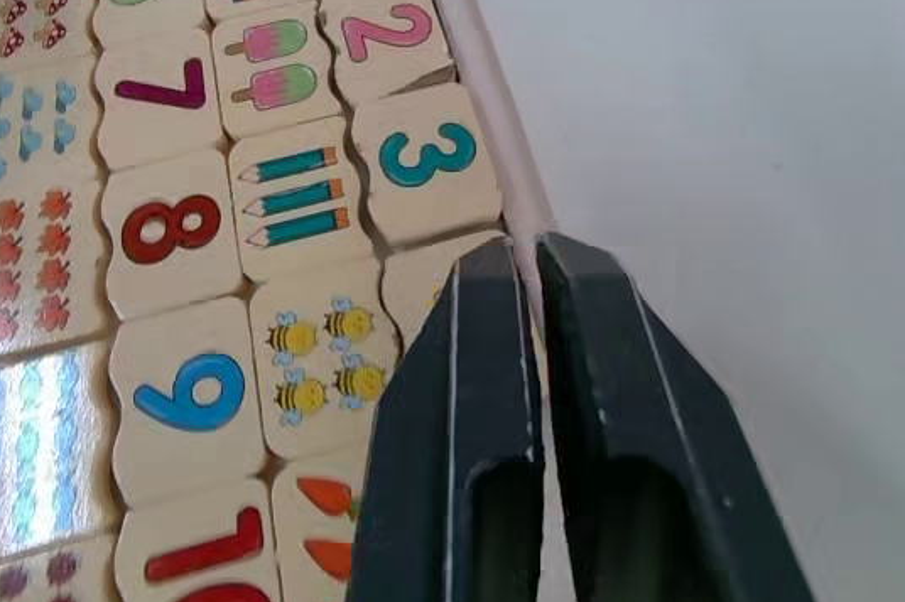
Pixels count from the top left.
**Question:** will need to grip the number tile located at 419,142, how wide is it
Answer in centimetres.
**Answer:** 2.6 centimetres

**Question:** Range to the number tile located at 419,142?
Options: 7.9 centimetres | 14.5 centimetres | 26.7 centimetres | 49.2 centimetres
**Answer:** 14.5 centimetres

